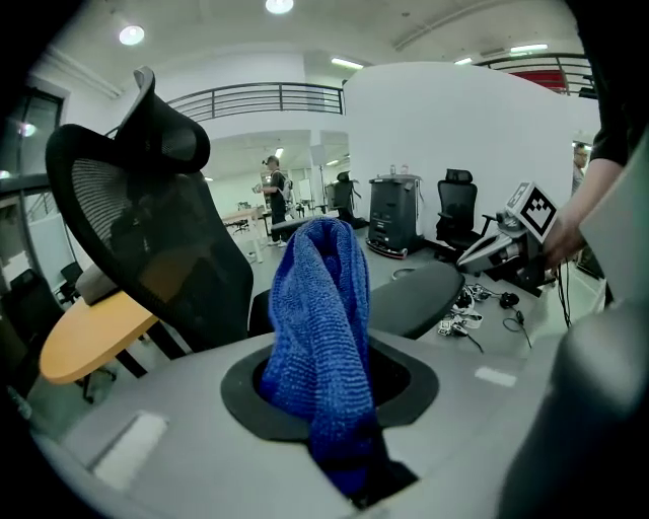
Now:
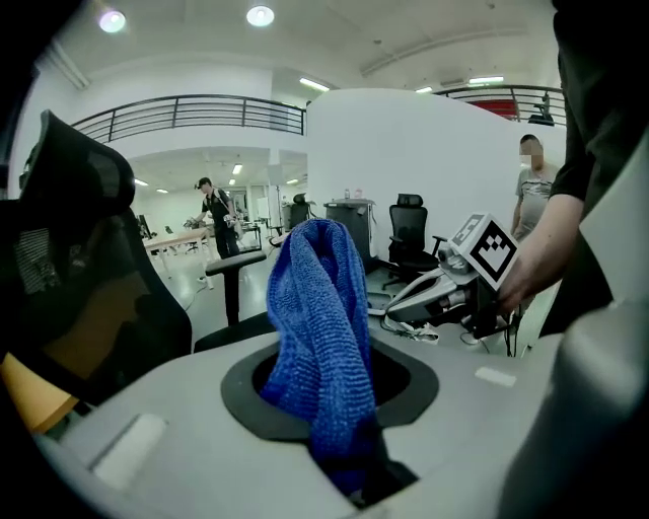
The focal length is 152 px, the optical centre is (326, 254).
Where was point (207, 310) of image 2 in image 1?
[257, 281]
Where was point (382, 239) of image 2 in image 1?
[429, 217]
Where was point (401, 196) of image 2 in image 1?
[449, 171]
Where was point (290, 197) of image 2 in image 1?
[332, 176]
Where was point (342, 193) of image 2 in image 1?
[387, 169]
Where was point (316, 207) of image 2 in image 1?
[360, 185]
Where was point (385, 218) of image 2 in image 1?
[433, 194]
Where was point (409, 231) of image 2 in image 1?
[458, 208]
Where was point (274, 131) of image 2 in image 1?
[313, 112]
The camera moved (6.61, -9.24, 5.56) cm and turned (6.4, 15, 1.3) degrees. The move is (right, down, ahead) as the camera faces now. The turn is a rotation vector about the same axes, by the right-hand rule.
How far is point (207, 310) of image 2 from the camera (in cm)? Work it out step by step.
Match in image 1: (257, 281)
Lens distortion: too large to triangulate
Depth by eye ≈ 139.9 cm
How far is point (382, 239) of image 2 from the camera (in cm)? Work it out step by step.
Match in image 1: (429, 217)
Lens distortion: too large to triangulate
Depth by eye ≈ 233.7 cm
